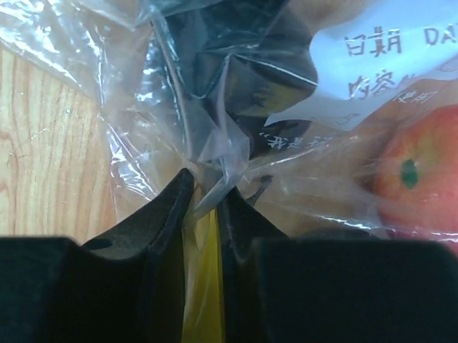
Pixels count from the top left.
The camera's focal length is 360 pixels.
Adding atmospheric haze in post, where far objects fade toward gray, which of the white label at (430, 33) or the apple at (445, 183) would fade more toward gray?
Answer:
the apple
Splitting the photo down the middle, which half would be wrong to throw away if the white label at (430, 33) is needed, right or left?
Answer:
right
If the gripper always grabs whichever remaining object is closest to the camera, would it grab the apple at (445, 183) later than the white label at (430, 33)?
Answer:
yes
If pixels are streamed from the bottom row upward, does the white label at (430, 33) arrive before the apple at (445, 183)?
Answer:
no
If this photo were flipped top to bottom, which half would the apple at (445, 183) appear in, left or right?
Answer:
right
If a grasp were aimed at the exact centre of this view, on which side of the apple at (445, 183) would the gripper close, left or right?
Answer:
left
